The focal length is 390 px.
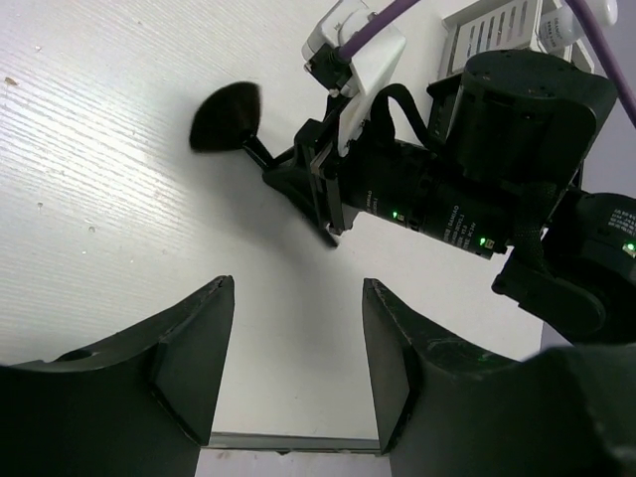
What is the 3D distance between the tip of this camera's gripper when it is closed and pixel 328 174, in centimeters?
11.9

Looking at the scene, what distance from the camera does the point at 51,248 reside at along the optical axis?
0.26 metres

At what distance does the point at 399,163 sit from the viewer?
9.93 inches

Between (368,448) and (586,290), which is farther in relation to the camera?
(368,448)

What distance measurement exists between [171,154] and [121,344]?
0.26 m

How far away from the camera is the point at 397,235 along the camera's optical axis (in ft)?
1.56

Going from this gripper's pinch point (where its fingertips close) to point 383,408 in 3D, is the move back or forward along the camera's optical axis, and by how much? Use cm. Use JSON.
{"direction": "back", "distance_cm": 4.8}

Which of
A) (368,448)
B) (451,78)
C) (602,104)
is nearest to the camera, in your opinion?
(602,104)

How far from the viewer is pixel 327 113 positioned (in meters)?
0.27

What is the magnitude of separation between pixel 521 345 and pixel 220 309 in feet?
2.28

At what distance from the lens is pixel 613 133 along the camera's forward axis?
791 millimetres

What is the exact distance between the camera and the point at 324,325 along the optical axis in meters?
0.41

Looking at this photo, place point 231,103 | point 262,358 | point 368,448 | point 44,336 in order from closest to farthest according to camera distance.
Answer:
point 44,336
point 231,103
point 262,358
point 368,448

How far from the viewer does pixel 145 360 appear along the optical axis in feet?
0.24

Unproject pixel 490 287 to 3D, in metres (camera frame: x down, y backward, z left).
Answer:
(0.071, -0.610, -0.283)

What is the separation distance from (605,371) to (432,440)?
0.131 feet

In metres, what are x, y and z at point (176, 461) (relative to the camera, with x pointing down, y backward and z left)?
(0.050, -0.089, 0.031)

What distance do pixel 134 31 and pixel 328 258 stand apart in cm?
26.1

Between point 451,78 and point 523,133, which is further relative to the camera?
point 451,78

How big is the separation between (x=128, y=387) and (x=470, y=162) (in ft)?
0.66

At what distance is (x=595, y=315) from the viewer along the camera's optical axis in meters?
0.20

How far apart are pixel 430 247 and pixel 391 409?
44.8 centimetres

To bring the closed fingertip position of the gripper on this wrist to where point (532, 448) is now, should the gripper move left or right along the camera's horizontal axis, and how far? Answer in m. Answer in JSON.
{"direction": "right", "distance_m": 0.028}

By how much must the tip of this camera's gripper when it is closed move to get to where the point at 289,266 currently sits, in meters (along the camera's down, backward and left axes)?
(0.007, -0.230, 0.015)

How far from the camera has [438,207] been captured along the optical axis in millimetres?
244

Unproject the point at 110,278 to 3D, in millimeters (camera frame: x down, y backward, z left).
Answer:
(27, -282, 145)

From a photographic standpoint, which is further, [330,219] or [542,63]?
[330,219]
